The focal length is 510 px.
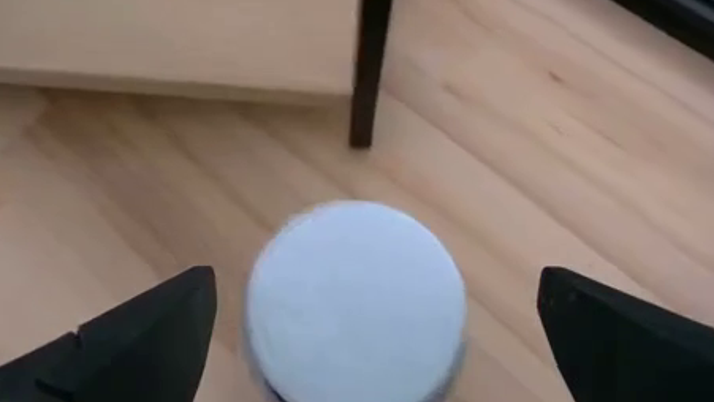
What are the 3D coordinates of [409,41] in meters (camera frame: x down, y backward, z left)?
(-0.086, -0.281, -0.028)

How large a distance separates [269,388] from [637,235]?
0.660ft

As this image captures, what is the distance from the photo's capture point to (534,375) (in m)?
0.22

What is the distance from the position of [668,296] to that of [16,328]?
29.0 cm

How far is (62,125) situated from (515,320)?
240mm

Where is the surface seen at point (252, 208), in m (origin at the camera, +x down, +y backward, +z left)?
(0.003, -0.243, 0.050)

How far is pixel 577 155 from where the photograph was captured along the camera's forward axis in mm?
259

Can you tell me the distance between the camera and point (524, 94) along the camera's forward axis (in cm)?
27.0

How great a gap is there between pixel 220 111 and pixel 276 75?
5.7 cm

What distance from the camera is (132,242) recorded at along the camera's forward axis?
0.772 feet

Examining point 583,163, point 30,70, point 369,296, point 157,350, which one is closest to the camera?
point 157,350

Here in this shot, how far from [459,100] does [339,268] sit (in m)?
0.17

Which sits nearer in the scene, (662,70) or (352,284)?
(352,284)

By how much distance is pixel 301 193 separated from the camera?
247 mm

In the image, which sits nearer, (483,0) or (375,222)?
(375,222)

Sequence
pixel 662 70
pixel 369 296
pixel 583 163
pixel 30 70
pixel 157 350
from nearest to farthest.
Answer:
pixel 157 350 < pixel 369 296 < pixel 30 70 < pixel 583 163 < pixel 662 70

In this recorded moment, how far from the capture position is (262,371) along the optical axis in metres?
0.11

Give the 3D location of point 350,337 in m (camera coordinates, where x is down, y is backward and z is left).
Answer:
(0.030, -0.112, 0.002)

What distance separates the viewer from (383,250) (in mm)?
119

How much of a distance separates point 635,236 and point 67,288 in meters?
0.26

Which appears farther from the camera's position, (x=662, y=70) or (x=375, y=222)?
(x=662, y=70)

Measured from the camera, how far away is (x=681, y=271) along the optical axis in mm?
239

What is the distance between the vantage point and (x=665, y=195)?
0.25 m
